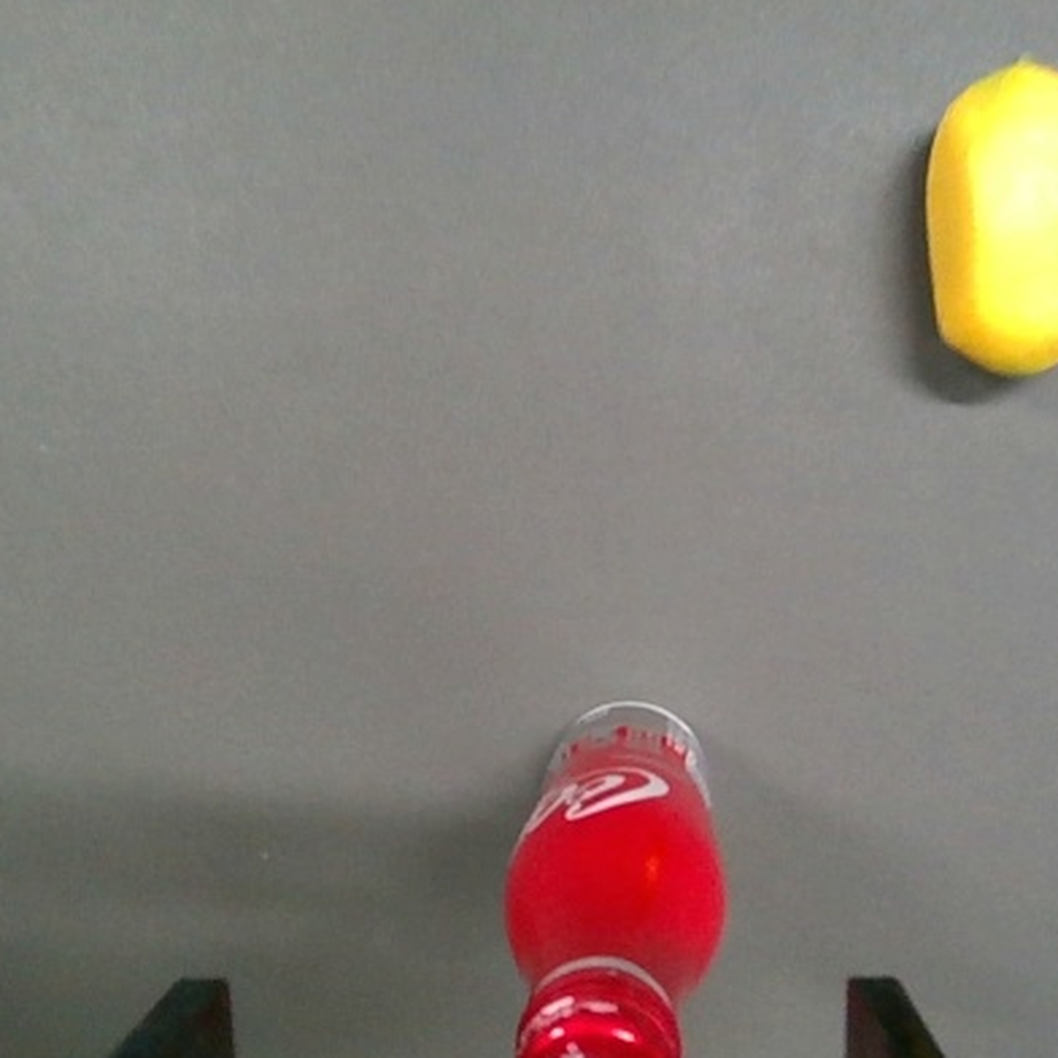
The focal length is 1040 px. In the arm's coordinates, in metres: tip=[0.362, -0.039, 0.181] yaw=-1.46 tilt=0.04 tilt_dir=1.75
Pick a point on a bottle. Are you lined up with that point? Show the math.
Bottle: pixel (611, 924)
Going straight down, the gripper lands at: (564, 842)
Error right in the picture ≈ 0.011 m
Error up in the picture ≈ -0.006 m
Picture right, in the arm's axes = (cos(yaw), sin(yaw)) = (cos(-1.46), sin(-1.46)) = (0.111, -0.994)
Picture up, in the arm's axes = (-sin(yaw), cos(yaw)) = (0.994, 0.111)
Move = error right * picture right + error up * picture up = 0.011 * (0.111, -0.994) + (-0.006) * (0.994, 0.111) = (-0.005, -0.012) m
Target = tip + move = (0.362, -0.039) + (-0.005, -0.012) = (0.357, -0.051) m
Distance to move = sqrt((-0.005)^2 + (-0.012)^2) = 0.013 m
Lined up (within 0.02 m)? 0.013 < 0.02, so yes
